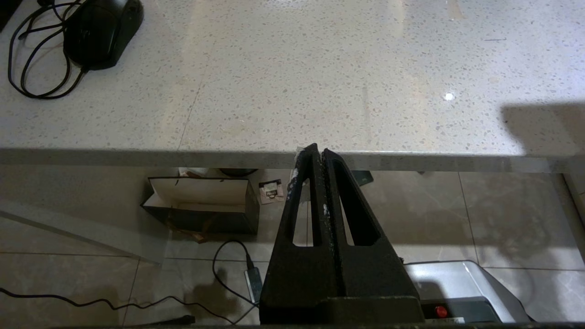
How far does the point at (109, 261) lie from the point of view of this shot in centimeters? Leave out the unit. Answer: 110.7
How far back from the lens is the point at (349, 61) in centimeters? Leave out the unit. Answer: 34.3
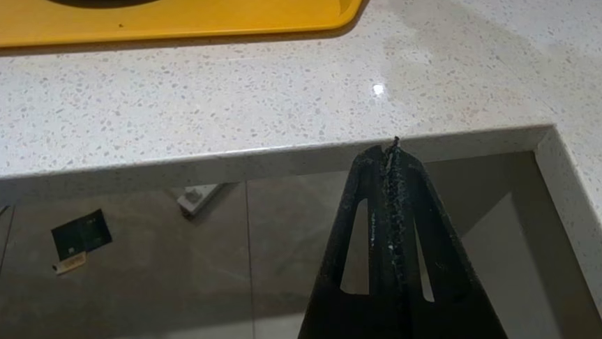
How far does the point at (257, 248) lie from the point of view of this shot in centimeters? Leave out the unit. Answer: 109.9
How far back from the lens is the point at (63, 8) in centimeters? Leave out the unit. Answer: 37.4
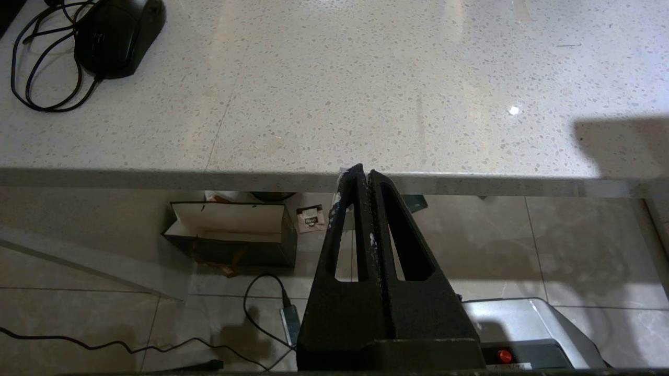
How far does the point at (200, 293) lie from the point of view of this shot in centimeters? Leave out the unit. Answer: 110.4
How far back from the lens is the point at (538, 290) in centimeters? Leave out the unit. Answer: 100.8
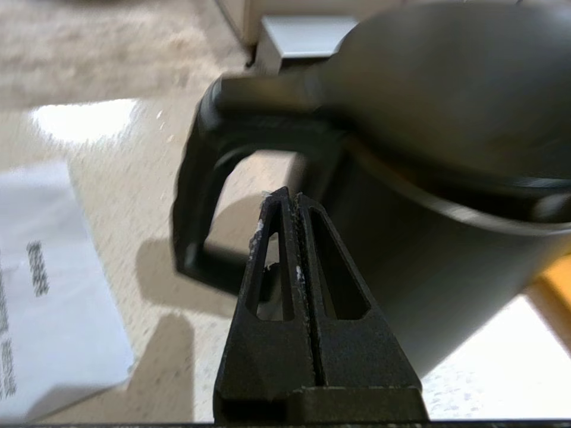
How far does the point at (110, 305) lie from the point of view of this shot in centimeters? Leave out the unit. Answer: 26.1
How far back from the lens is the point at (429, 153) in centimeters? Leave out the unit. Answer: 12.1
